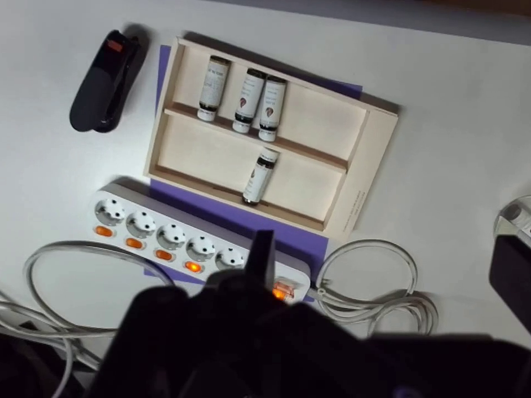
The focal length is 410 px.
Planning a pinch grasp: is the stapler narrower than the 3 centimeters finger gap? (yes/no)
=> no
closest to cam between the power strip and the stapler?
=> the stapler
The tray is how far from the camera in cm?
=> 52.0 centimeters
Give an estimate of the overall length of the stapler. (Unit: cm)
=> 12.7 centimeters
